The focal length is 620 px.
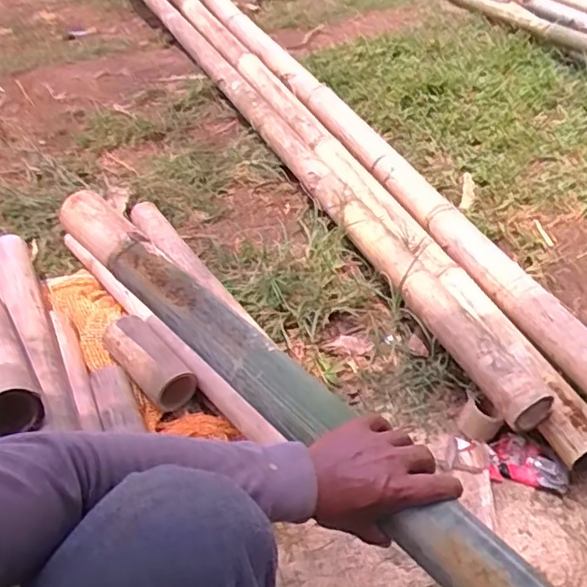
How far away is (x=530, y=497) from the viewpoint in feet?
2.844

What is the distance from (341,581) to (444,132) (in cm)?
112.8

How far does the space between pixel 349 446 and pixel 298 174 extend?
0.876m

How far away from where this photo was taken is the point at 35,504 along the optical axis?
38.3 centimetres

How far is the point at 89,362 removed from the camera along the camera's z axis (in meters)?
1.054

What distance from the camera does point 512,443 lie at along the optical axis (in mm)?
922

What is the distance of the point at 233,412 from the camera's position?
0.964 metres

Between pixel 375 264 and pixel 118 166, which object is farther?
pixel 118 166

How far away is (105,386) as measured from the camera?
96.0 cm

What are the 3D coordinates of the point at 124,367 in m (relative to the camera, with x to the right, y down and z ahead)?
(-0.270, 0.119, 0.987)

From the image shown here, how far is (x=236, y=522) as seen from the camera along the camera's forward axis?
1.245 ft

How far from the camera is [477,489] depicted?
34.19 inches

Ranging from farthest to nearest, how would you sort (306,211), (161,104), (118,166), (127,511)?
(161,104) → (118,166) → (306,211) → (127,511)

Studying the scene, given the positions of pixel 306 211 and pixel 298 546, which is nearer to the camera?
pixel 298 546

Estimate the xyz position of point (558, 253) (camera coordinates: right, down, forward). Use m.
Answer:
(0.531, -0.080, 1.235)

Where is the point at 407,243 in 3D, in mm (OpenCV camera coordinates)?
(210, -92, 1137)

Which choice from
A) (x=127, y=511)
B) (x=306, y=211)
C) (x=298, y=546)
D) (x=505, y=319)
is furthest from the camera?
(x=306, y=211)

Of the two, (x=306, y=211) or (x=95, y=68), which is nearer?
(x=306, y=211)

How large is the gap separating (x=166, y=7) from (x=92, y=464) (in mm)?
2210

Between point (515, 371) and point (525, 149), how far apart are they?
789mm

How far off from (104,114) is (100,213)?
1.059m

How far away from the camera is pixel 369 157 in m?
1.429

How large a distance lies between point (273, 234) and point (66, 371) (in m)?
0.547
